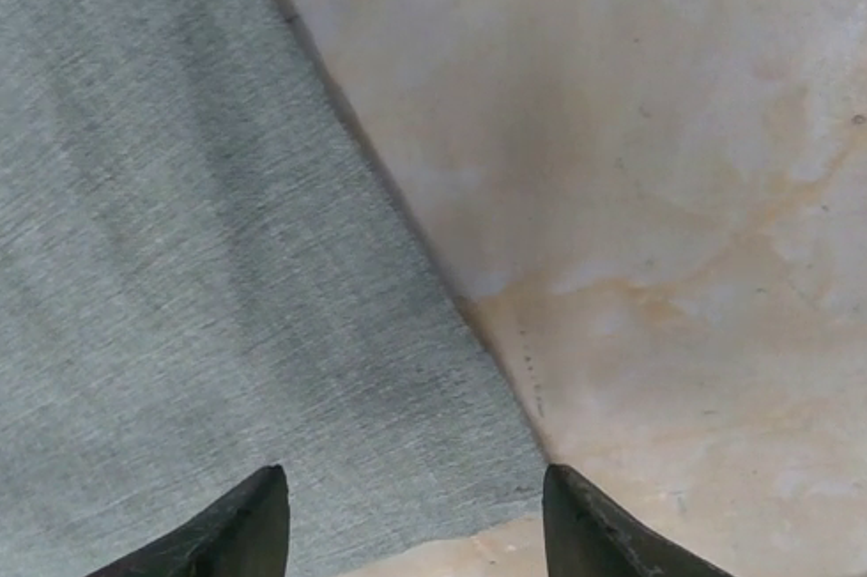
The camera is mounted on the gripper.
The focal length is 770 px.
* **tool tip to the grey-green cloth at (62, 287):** 8.9 cm
